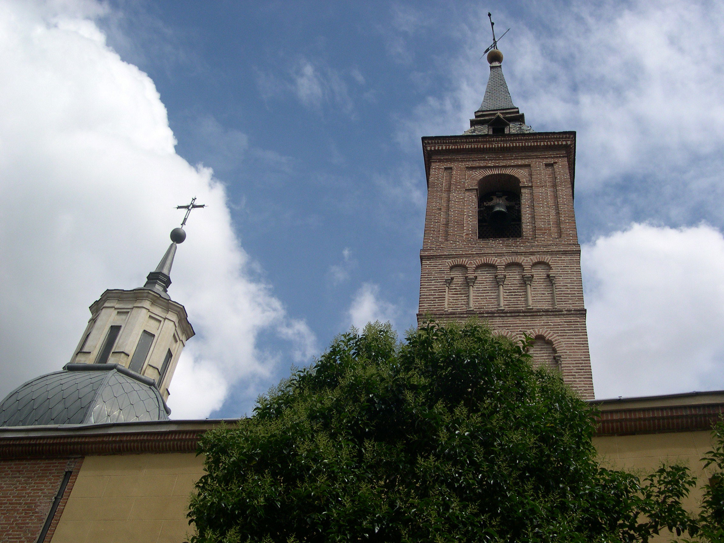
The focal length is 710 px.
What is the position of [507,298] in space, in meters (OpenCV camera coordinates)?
(3.26, 0.61, 15.93)

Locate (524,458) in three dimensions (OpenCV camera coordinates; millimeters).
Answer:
(1641, 1885, 7148)

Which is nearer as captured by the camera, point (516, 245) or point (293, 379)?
point (293, 379)

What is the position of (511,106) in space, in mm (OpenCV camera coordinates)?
(5047, -5552, 23953)

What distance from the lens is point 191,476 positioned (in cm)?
1107

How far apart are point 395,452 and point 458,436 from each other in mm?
680

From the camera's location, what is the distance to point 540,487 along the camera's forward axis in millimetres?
7117

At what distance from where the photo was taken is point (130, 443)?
1156cm

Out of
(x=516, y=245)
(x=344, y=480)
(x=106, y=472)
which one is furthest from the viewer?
(x=516, y=245)

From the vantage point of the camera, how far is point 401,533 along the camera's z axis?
6.48 meters

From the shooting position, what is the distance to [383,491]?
7086mm

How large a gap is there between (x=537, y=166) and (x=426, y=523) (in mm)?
14548

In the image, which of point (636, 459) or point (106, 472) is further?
point (106, 472)

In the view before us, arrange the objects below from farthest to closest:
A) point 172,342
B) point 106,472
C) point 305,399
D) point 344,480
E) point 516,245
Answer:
point 172,342 → point 516,245 → point 106,472 → point 305,399 → point 344,480

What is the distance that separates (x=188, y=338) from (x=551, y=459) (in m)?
22.6

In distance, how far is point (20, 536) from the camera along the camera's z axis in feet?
36.1

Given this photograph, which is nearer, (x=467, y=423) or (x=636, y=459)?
(x=467, y=423)

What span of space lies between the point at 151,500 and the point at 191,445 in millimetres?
992

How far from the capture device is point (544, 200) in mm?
18344

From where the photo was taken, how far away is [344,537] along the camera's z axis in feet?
21.2

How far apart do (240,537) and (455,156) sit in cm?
1505

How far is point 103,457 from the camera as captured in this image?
11688mm

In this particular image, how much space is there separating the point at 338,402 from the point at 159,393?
643 inches
